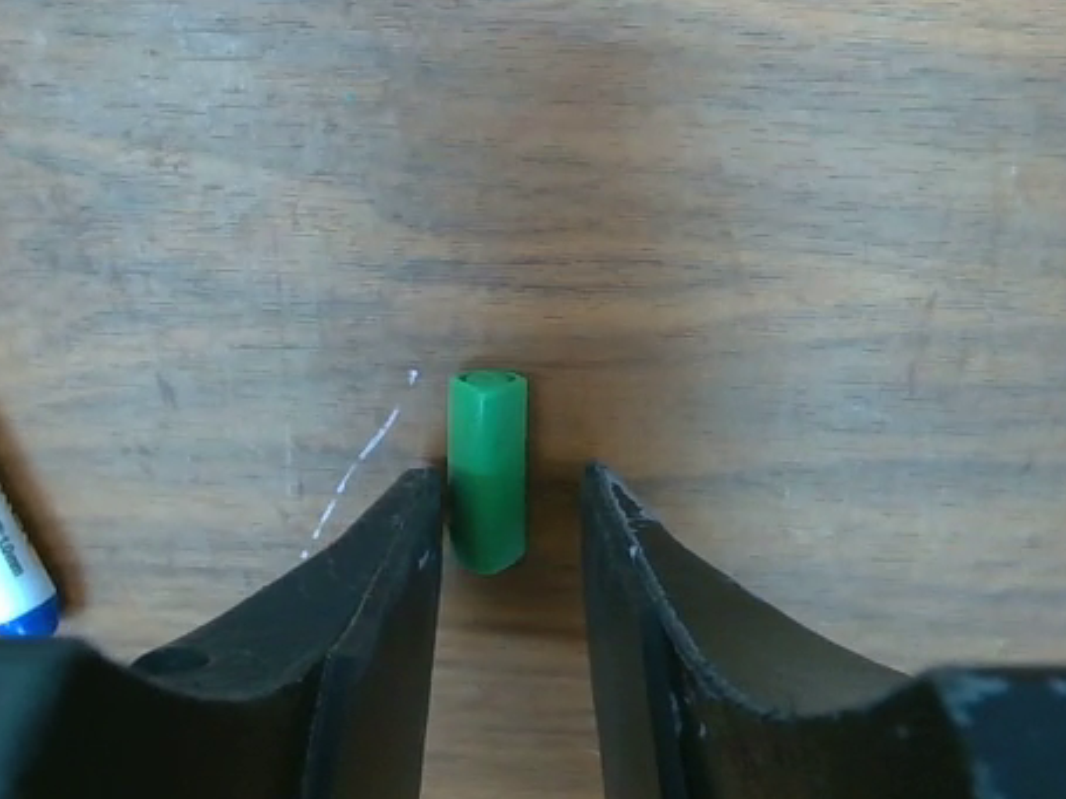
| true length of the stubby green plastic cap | 3.2 cm |
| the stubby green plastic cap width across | 1.2 cm |
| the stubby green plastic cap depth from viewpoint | 13.9 cm |
